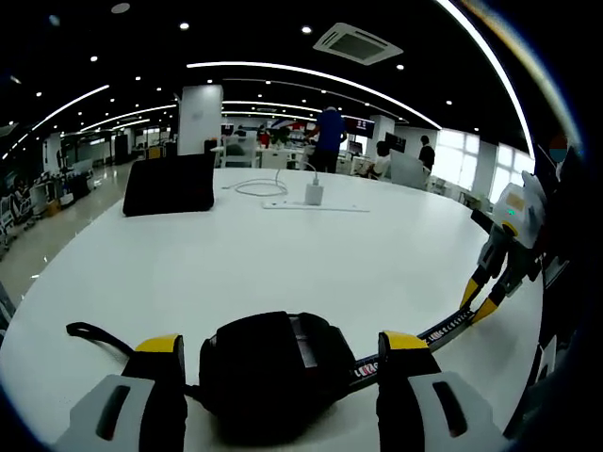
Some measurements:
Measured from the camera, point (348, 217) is 47 cm away.
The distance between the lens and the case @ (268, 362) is 6 cm.
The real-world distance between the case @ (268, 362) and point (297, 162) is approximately 365 cm.
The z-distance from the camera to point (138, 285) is 19 cm.
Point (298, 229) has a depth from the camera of 38 cm.
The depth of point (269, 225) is 38 cm.
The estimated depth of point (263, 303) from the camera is 21 cm.
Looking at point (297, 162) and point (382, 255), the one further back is point (297, 162).
